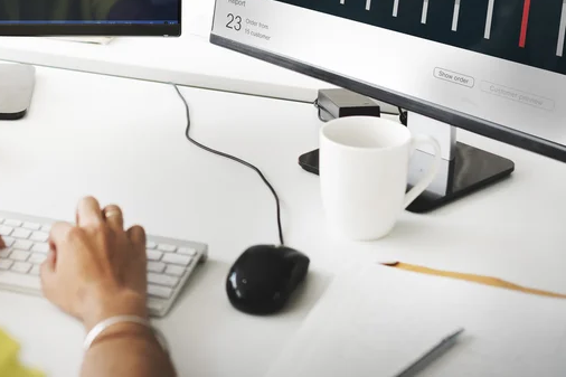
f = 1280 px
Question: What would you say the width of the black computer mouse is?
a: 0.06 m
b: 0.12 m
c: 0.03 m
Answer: a

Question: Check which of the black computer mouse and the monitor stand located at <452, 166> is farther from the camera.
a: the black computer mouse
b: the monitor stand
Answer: b

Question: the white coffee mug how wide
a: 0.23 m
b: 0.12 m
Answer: b

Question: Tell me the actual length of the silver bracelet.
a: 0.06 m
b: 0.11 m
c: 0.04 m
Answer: a

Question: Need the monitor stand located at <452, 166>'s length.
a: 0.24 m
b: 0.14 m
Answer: a

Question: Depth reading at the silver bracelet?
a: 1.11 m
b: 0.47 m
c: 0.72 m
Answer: a

